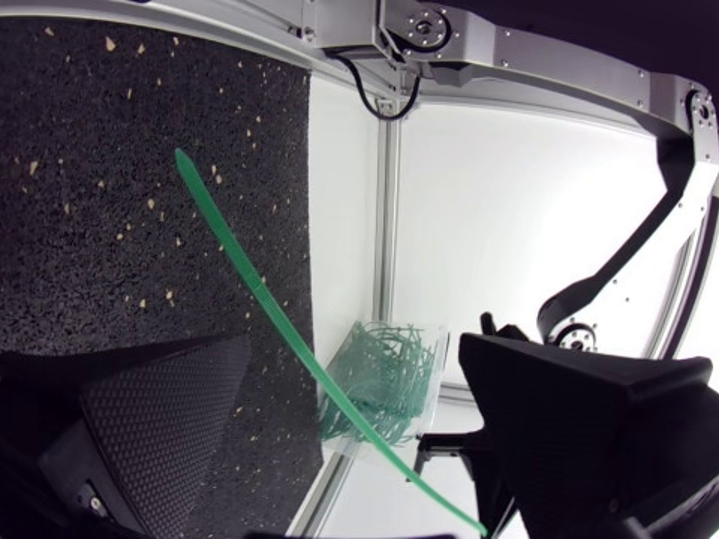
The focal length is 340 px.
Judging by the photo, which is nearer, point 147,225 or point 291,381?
point 147,225

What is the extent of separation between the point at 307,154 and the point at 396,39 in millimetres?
149

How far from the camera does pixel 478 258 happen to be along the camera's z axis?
0.718 meters

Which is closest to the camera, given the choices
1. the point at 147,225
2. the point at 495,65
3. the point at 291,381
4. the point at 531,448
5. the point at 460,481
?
the point at 531,448

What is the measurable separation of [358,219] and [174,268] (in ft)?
1.387

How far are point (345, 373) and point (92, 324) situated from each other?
1.364 feet

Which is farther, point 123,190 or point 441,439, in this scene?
point 441,439

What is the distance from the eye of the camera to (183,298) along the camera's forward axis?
19.8cm

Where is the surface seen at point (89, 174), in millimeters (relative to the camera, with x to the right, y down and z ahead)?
(-127, -43, 118)

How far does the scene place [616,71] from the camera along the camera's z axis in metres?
0.188

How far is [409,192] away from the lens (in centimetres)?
70.9

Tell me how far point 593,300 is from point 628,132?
20.13 inches

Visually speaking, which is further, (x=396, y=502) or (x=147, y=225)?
(x=396, y=502)

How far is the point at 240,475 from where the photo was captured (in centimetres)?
27.5

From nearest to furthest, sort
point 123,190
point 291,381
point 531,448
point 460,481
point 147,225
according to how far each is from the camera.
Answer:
point 531,448 < point 123,190 < point 147,225 < point 291,381 < point 460,481

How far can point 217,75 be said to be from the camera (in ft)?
0.613

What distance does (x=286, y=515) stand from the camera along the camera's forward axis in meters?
0.390

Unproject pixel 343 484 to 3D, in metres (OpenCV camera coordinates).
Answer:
(-0.032, 0.446, 0.605)

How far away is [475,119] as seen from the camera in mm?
612

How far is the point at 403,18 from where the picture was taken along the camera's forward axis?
219 mm

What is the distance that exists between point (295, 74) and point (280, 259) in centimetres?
18.0

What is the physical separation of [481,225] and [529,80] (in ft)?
1.565

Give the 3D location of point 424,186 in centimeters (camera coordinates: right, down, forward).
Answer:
(13.8, -17.5, 69.5)
